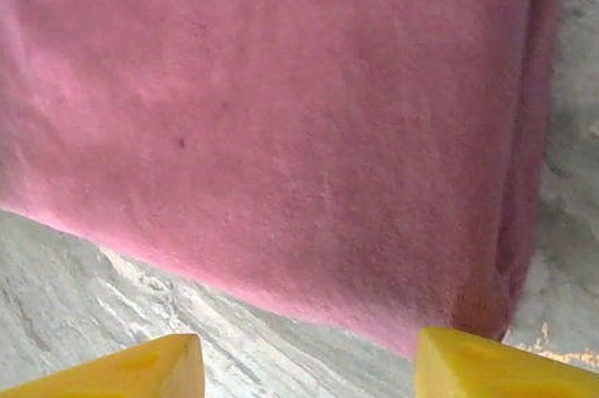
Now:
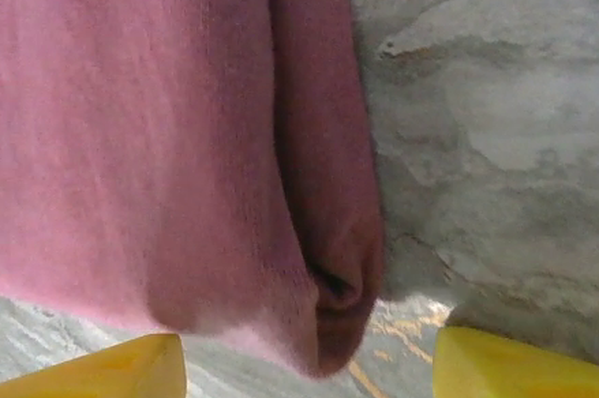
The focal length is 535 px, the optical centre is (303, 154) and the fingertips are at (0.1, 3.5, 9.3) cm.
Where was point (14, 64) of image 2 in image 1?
[236, 75]
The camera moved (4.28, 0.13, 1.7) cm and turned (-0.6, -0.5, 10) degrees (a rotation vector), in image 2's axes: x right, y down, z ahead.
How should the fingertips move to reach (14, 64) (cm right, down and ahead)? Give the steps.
Same point in image 1: (236, 75)
Lens distortion: small
Corrected for the turn = (236, 75) rotated by (0.6, 0.5, -10) degrees = (227, 82)
Shift in x = 227 - 14 = 213 px
Pixels from centre = 227 - 303 = -76 px
Depth = (focal length * move right - pixels from centre * move ahead) / shift = (535 * 4.28 - (-76) * 1.7) / 213 = (2289.8 - (-129.2)) / 213 = 2419 / 213 = 11.4 cm
Right of the camera = (x - centre x) * depth / focal length = (14 - 303) * 11.4 / 535 = -6.2 cm
Down from the camera = (y - centre y) * depth / focal length = (64 - 154) * 11.4 / 535 = -1.9 cm
From the fingertips = (right, down, depth) - fingertips = (-6.2, -1.9, 11.4) - (0.1, 3.5, 9.3) = (-6.3, -5.4, 2.1) cm
Would closing now pinch that exact spot? no
